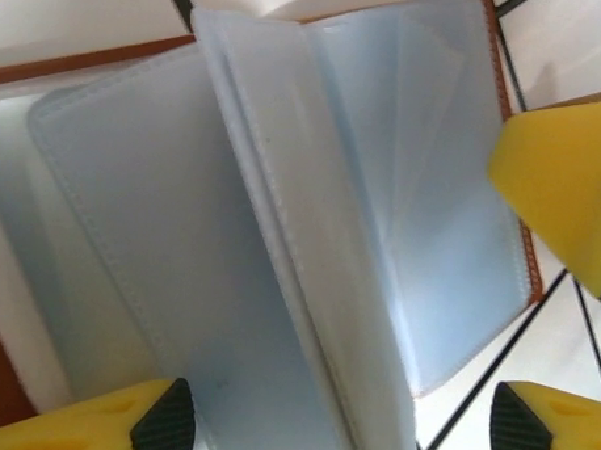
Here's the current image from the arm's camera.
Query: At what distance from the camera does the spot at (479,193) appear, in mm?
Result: 147
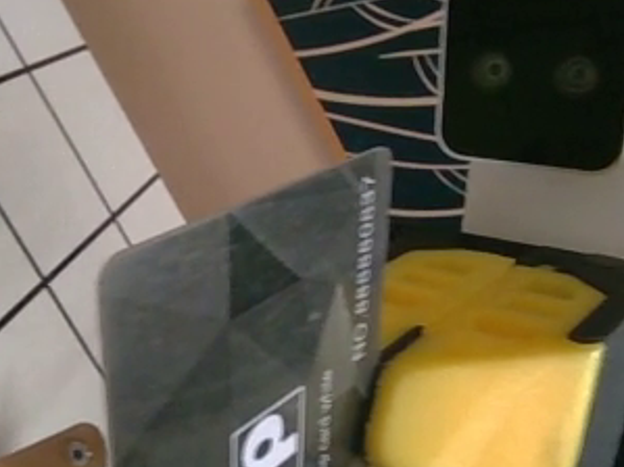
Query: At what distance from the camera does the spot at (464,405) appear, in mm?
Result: 128
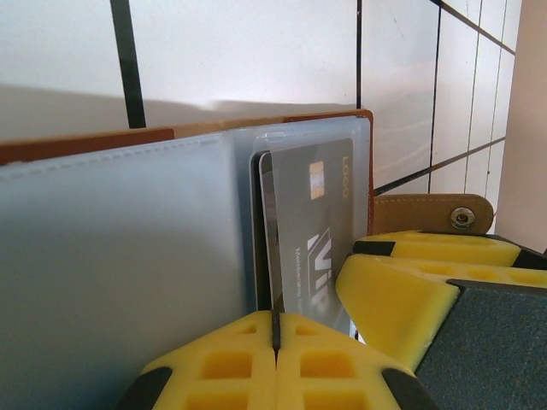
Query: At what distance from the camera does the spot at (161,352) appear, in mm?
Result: 73
